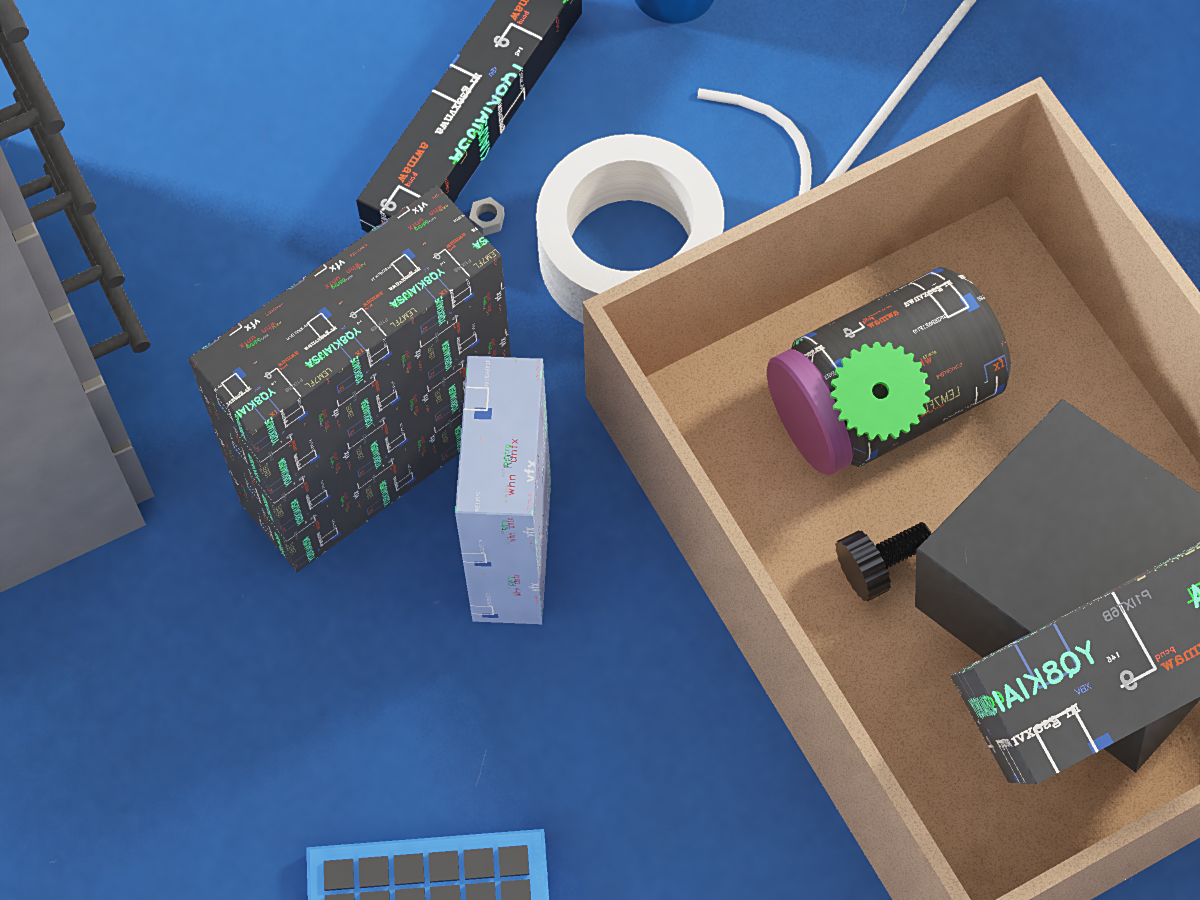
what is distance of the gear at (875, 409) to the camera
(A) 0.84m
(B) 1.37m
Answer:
(B)
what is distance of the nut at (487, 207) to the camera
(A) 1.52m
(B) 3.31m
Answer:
(A)
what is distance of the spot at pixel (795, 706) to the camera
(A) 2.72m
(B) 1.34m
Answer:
(B)
